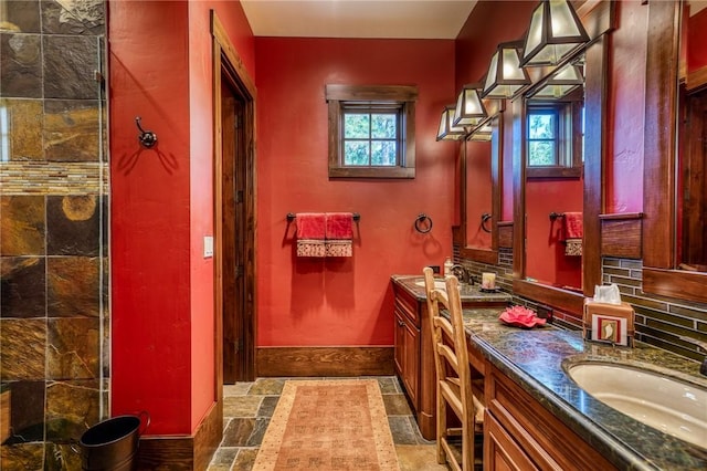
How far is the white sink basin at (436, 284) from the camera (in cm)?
248.1
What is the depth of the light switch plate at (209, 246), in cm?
184.0
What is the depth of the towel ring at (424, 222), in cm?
298.8
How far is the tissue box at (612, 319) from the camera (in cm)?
113.7
